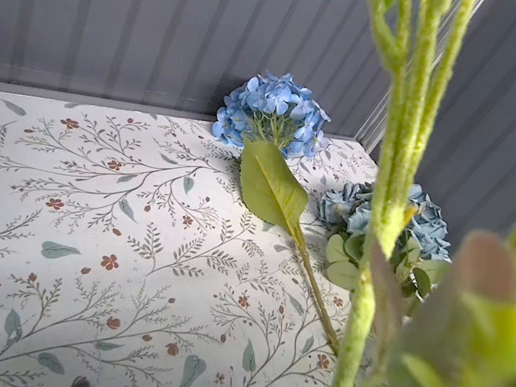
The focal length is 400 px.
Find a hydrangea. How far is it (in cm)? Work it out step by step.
Pixel: (271, 109)
Edge pixels: (224, 102), (324, 123)
Size in the image = sqrt((324 - 224)^2 + (123 - 102)^2) = 102 px
Real size: about 15.6 cm
Depth = focal length * real size / size in the image = 400 * 15.6 / 102 = 61.2 cm
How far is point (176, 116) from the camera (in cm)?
61.7
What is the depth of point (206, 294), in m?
0.42
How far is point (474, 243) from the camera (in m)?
0.08
